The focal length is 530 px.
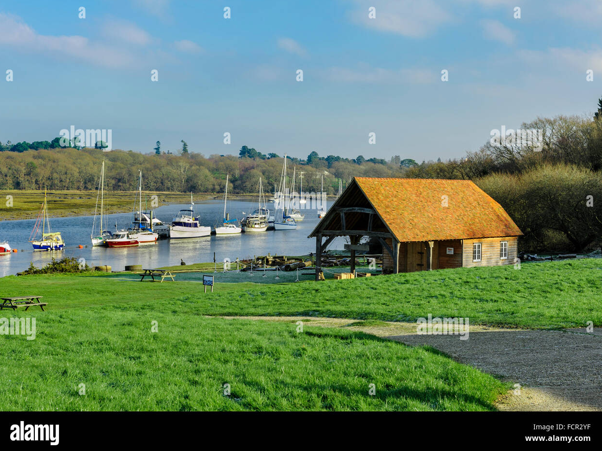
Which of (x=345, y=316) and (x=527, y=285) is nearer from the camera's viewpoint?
(x=345, y=316)

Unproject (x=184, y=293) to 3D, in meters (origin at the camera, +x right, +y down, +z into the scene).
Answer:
(-6.03, 3.55, 27.37)

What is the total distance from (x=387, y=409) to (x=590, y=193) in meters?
46.8

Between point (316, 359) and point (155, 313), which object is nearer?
point (316, 359)

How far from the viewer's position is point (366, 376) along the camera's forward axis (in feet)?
30.5

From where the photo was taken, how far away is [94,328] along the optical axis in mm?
14413

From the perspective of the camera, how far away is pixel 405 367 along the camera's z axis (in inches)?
385

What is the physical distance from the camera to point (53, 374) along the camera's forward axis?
31.5 feet

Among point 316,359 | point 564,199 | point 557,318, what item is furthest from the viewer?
point 564,199

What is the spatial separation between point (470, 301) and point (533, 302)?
2.09 m

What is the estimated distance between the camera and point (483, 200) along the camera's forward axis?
3914 cm

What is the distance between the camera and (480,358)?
36.0 feet

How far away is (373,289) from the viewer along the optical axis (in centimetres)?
2264

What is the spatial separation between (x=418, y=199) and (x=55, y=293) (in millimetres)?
22640

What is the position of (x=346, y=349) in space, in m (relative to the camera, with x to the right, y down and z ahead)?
(1.00, 2.70, 11.49)

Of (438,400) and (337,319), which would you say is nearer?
(438,400)

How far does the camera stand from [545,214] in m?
50.2

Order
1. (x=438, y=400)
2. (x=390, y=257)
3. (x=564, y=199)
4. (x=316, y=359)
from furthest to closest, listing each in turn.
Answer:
(x=564, y=199)
(x=390, y=257)
(x=316, y=359)
(x=438, y=400)

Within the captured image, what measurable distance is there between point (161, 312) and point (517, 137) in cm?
6616

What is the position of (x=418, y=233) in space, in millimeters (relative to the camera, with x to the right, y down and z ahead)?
(6942, 501, 31152)

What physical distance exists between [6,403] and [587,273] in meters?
23.7

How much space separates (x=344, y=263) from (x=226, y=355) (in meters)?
36.1

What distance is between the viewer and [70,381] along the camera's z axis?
29.9 feet
